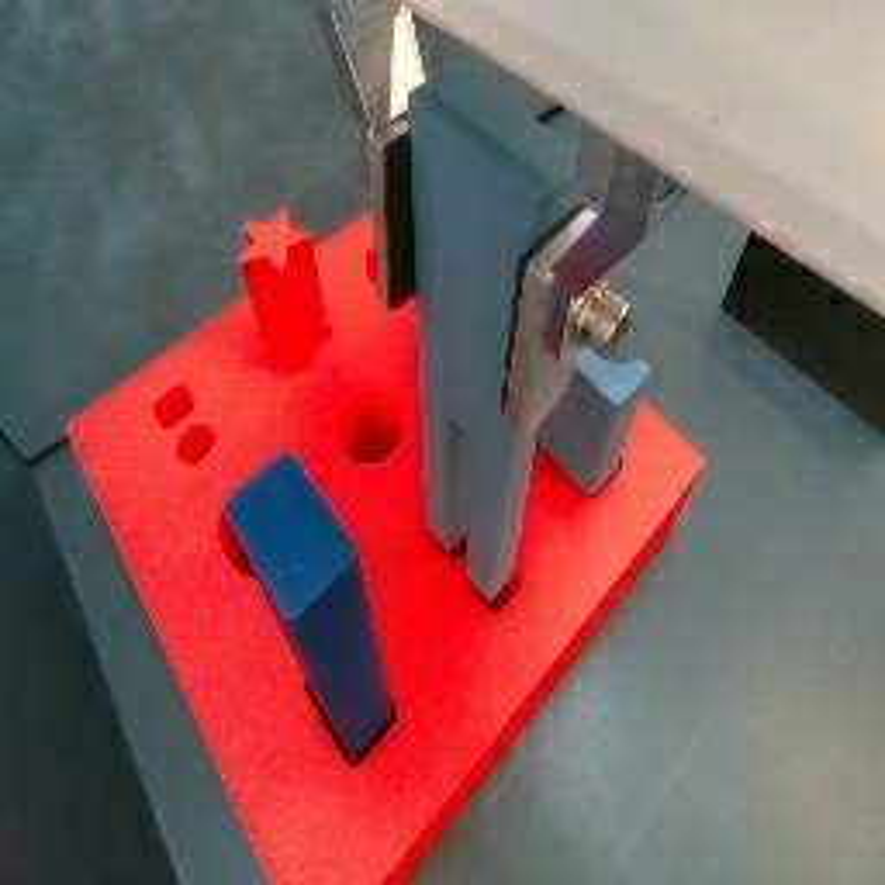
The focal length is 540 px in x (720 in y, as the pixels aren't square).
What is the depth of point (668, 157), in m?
0.070
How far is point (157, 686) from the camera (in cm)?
26.6
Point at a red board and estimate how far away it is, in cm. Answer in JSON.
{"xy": [464, 679], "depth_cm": 21.6}
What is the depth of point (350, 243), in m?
0.339
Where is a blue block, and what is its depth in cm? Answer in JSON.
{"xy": [295, 544], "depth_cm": 13.0}
